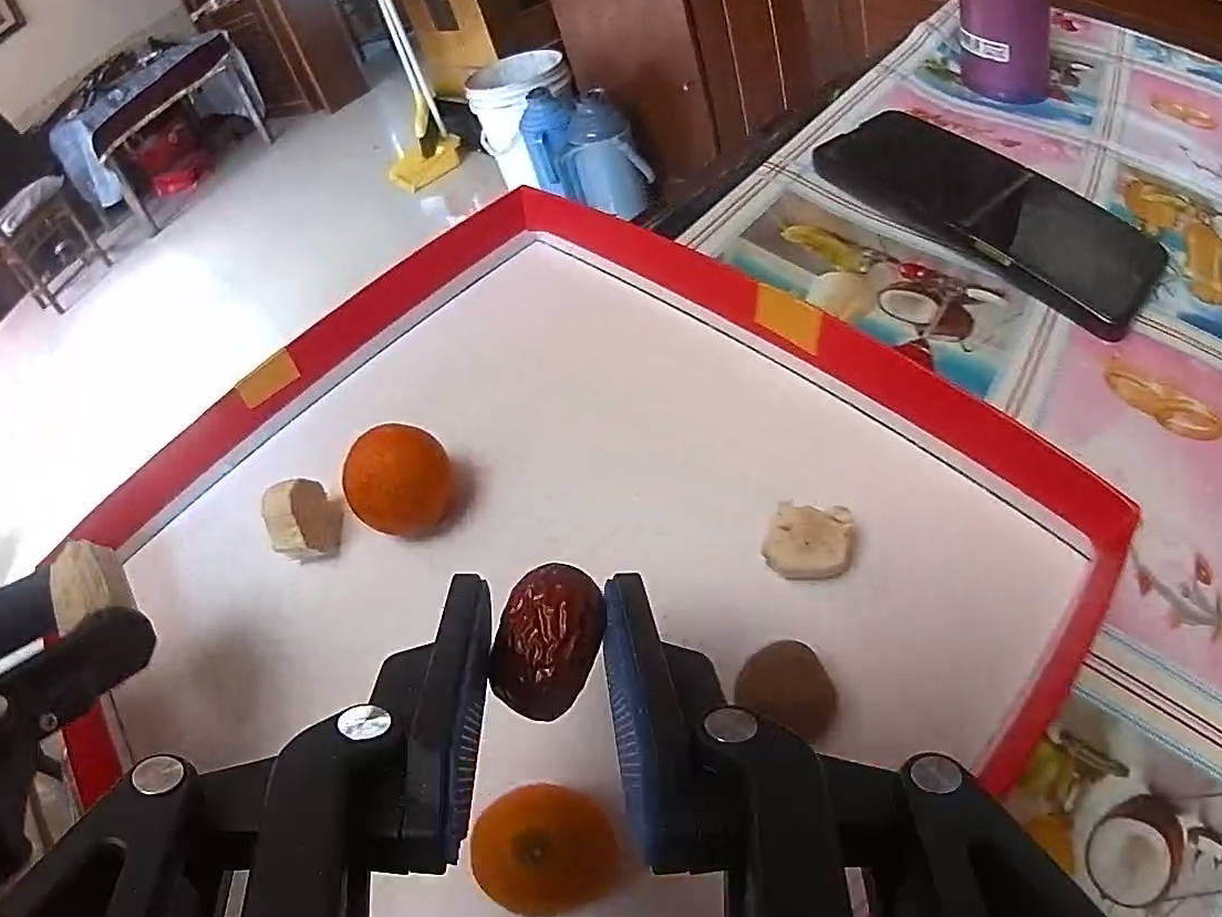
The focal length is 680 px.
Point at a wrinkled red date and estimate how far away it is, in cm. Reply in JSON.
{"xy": [547, 655], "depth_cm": 11.1}
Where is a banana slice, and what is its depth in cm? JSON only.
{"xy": [810, 541], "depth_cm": 16.1}
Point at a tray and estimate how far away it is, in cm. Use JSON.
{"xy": [788, 322], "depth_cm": 20.3}
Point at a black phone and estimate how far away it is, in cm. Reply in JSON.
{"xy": [987, 228], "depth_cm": 22.8}
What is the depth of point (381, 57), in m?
3.62
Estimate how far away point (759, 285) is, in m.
0.20
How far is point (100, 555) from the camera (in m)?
0.15
